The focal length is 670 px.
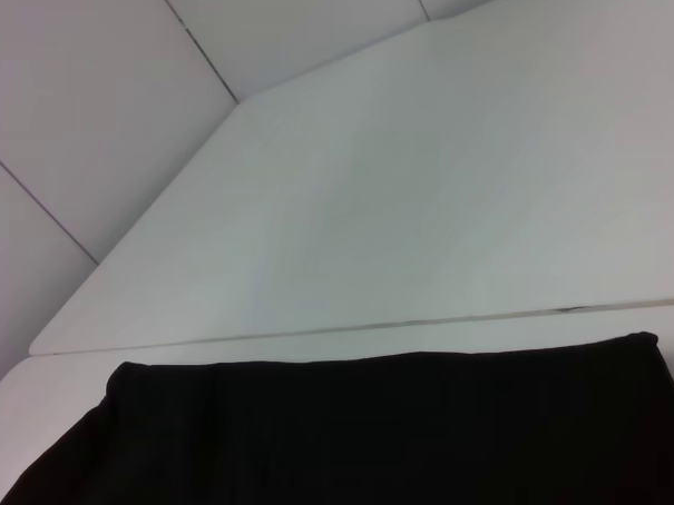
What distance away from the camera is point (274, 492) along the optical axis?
1.364ft

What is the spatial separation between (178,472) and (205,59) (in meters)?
0.86

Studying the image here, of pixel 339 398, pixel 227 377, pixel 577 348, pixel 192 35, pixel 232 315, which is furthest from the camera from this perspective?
pixel 192 35

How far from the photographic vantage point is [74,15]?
100.1 cm

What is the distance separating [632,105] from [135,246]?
0.66 meters

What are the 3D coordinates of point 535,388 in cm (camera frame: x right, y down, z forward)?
(10.8, 7.4, 36.9)

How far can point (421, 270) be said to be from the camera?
52.4cm

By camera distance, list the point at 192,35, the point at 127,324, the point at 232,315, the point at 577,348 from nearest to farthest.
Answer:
1. the point at 577,348
2. the point at 232,315
3. the point at 127,324
4. the point at 192,35

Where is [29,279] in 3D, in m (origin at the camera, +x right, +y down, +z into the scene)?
(-0.422, 0.038, 0.934)

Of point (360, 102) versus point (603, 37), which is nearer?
point (603, 37)

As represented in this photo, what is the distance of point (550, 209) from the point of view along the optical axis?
496mm

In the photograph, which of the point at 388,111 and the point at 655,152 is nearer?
the point at 655,152

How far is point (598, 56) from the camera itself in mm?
634

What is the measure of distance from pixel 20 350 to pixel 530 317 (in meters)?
0.74

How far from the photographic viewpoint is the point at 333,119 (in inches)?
35.35

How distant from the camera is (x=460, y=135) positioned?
0.66 metres

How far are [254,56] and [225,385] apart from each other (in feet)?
2.48

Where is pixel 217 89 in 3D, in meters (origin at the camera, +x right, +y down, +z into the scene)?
(-0.210, -0.288, 1.197)

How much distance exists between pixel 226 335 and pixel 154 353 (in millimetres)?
97

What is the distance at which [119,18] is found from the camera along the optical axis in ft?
3.47

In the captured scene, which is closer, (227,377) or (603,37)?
(227,377)

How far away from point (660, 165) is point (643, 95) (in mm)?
104

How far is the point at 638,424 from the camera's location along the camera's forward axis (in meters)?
0.32
